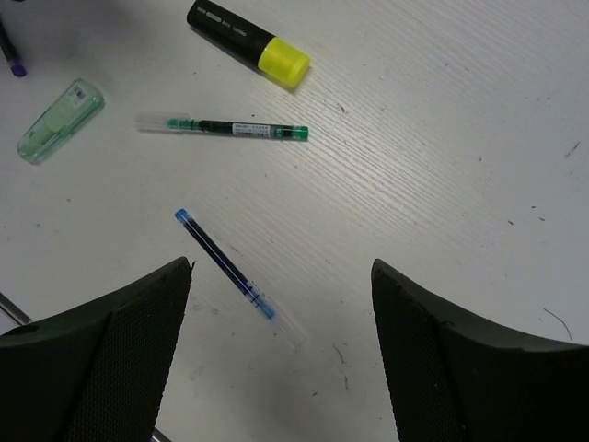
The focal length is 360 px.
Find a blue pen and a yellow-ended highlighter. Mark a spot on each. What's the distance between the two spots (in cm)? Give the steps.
Blue pen: at (262, 304), depth ≈ 28.0 cm
Yellow-ended highlighter: at (237, 36), depth ≈ 27.5 cm
Offset across the image ≈ 20.7 cm
Depth offset = 28.0 - 27.5 = 0.5 cm
Straight-line distance = √(offset across the image² + depth offset²) = √(20.7² + 0.5²) = 20.7 cm
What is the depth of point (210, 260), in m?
0.29
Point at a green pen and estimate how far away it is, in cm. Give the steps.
Position in the image: (152, 122)
Edge pixels: (135, 120), (308, 131)
Apparent span = √((308 - 135)² + (131 - 120)²) = 173 px
Actual span ≈ 14.5 cm
Depth = focal length · actual span / apparent span = 360 · 14.5 / 173 = 30.2 cm
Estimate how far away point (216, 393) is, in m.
0.29
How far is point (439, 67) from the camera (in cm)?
27.2
